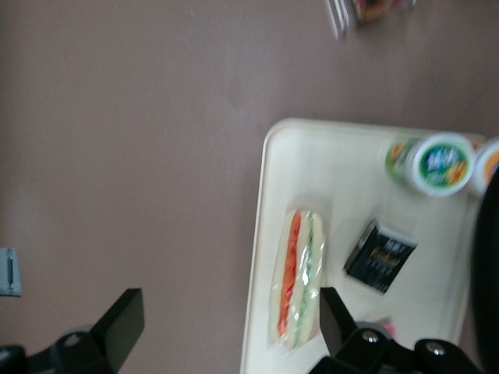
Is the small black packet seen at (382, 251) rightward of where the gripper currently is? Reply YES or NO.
YES
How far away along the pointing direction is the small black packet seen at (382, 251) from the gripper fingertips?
18.6 centimeters
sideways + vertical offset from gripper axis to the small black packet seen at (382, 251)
15.8 centimeters right / 4.4 centimeters down
